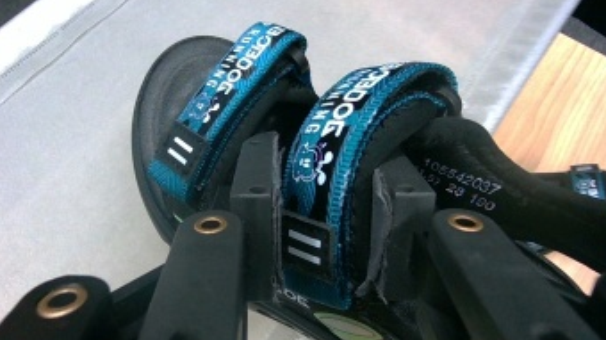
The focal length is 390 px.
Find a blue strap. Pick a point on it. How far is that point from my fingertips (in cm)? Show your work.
Where the fingertips would meet: at (307, 157), depth ~ 10.8 cm
Blue strap: at (257, 63), depth ~ 12.6 cm
Forward = object depth - fingertip depth = 12.6 - 10.8 = 1.8 cm
Right of the fingertips ~ -1.6 cm
Down from the fingertips ~ -3.2 cm
Distance = sqrt(forward**2 + right**2 + down**2) = sqrt(1.8**2 + (-1.6)**2 + (-3.2)**2) = 4.0 cm
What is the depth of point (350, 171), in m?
0.09
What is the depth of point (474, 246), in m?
0.07
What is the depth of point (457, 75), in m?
0.22
